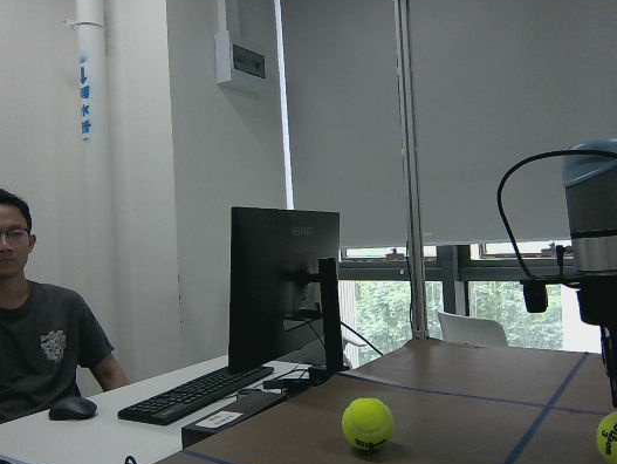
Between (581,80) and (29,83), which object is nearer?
(581,80)

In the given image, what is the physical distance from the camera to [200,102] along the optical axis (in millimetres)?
2457

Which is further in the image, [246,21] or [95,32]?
[246,21]

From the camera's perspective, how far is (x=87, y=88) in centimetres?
242.4

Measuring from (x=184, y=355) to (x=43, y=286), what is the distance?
752mm

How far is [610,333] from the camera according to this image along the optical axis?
1.951ft

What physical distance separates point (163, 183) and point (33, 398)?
1.056 meters

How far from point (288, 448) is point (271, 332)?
0.390 meters

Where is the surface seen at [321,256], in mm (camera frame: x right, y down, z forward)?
(32, 59, 1334)

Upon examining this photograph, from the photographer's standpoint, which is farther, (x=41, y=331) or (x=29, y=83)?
(x=29, y=83)

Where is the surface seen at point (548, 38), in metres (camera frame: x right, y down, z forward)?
(1.015, -0.820, 2.276)

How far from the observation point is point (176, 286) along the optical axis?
229.7cm

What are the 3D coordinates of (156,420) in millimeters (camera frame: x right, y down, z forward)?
(-319, 394, 1146)

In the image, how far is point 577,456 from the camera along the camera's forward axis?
26.11 inches

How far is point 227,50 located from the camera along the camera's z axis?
2555 mm

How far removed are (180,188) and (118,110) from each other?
497mm

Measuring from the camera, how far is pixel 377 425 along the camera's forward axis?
0.700m

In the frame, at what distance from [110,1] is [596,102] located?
216.4 cm

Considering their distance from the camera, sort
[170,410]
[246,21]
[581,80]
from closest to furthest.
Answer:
[170,410] < [581,80] < [246,21]

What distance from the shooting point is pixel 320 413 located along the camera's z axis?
875 mm

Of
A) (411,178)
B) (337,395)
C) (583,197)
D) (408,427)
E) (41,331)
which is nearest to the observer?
(583,197)

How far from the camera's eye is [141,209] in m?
2.402

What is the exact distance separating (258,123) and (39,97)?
39.39 inches
